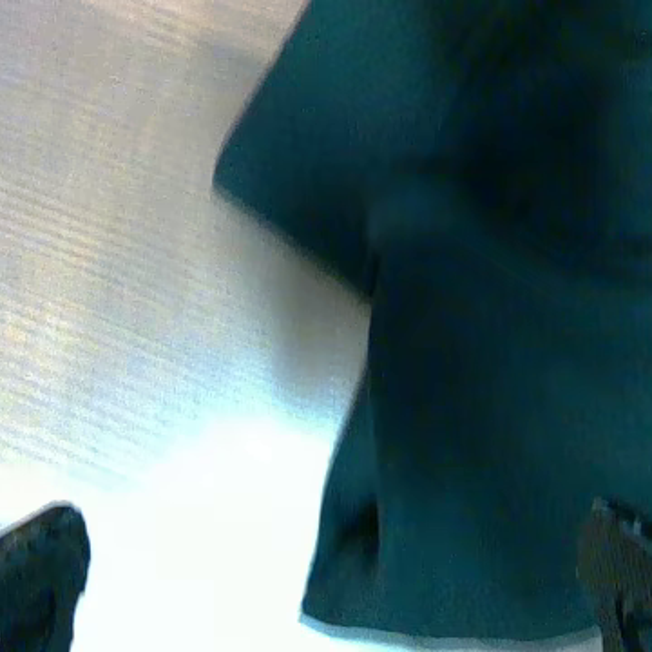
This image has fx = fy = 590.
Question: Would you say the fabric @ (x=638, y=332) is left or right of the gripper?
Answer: Right

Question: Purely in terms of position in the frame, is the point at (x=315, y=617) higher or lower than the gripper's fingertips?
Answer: Lower

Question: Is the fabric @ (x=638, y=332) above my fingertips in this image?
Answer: Yes

